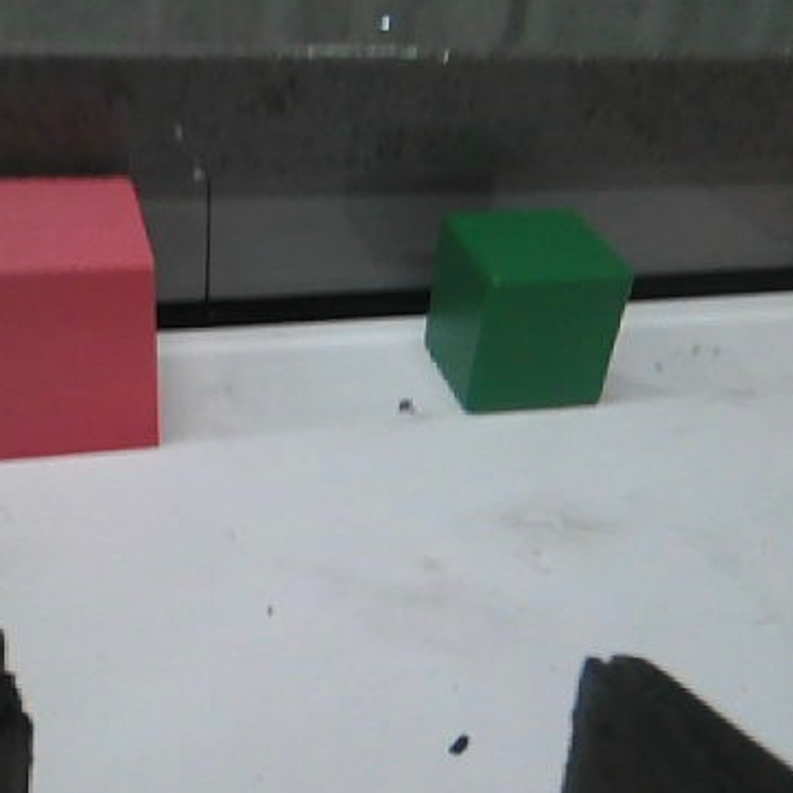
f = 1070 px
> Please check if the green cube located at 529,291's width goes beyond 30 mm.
yes
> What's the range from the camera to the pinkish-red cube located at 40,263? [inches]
11.3 in
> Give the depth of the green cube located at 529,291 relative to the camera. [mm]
334 mm
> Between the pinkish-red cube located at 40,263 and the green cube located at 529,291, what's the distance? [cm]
14.8 cm
